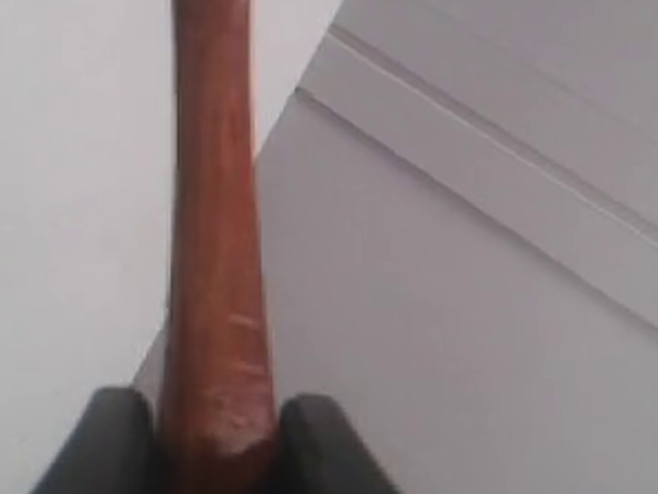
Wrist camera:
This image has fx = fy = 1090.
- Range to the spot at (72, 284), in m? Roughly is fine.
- about 0.44 meters
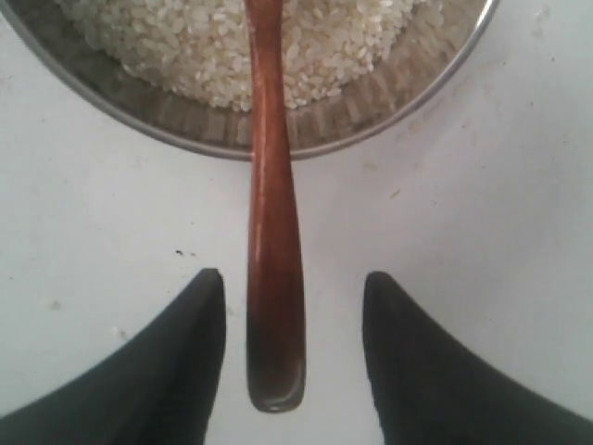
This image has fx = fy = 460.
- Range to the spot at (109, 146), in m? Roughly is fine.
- about 0.17 meters
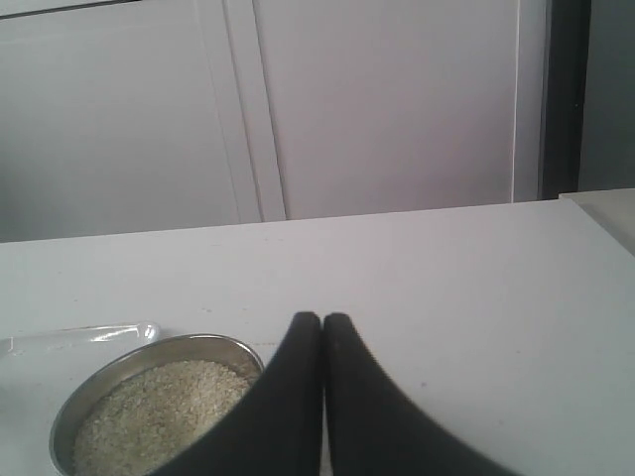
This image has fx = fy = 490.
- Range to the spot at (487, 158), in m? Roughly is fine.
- about 1.09 meters
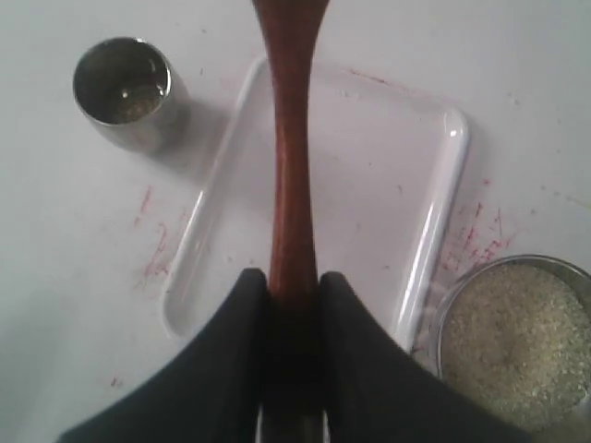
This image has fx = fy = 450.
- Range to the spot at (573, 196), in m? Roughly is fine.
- about 0.39 meters
